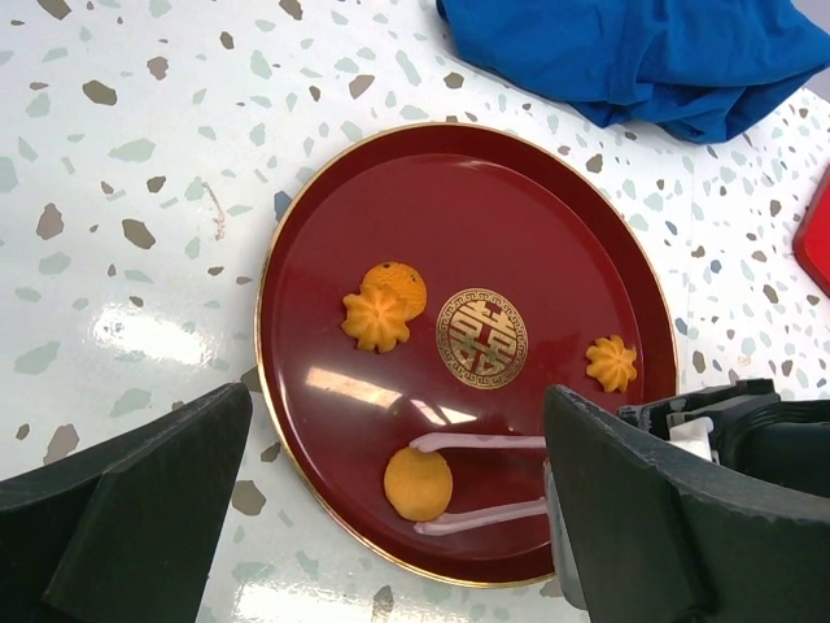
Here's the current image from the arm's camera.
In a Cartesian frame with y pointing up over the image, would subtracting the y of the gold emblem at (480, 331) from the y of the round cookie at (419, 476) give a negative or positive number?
Negative.
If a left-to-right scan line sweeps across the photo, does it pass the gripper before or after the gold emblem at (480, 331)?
Before.
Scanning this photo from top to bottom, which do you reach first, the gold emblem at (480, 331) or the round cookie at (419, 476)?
The gold emblem.
